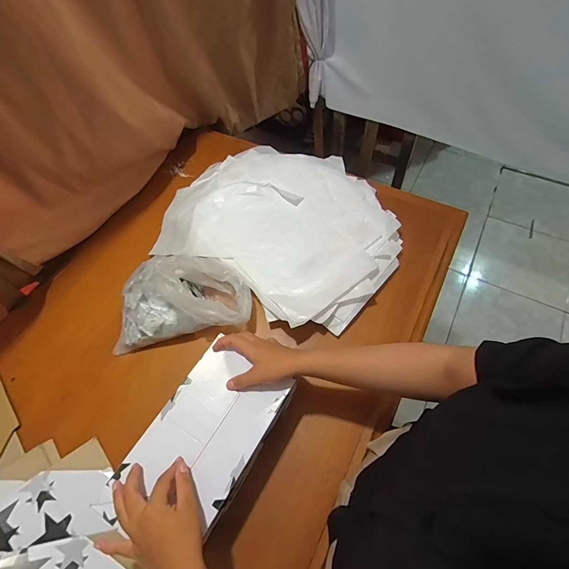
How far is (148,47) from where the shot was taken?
0.70 meters

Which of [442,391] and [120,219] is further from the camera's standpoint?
[120,219]

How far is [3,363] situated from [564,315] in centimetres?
196.8

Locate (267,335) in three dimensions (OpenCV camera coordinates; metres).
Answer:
(-0.033, 0.100, 0.644)

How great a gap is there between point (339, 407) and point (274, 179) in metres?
0.53

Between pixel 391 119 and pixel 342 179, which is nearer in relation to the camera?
pixel 342 179

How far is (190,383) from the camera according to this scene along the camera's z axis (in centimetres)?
50.5

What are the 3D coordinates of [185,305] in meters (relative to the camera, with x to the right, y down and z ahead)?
(-0.175, 0.037, 0.579)

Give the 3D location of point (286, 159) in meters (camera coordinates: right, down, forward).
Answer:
(0.004, -0.315, 0.823)

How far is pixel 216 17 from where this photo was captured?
31.03 inches

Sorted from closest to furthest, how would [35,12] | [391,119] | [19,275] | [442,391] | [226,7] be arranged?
[442,391]
[35,12]
[19,275]
[226,7]
[391,119]

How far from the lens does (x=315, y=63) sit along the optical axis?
0.94 m

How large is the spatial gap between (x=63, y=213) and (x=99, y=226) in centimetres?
8.4

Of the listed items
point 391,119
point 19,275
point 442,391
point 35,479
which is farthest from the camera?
point 391,119

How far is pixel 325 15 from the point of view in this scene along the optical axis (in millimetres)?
862

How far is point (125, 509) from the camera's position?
15.58 inches

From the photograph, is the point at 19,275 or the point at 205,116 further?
the point at 205,116

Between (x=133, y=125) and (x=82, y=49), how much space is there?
0.481ft

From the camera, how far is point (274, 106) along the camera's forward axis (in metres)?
1.11

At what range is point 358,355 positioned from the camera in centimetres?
44.5

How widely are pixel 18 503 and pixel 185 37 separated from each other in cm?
96.6

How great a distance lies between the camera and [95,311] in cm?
69.5

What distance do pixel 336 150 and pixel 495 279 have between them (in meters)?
1.01
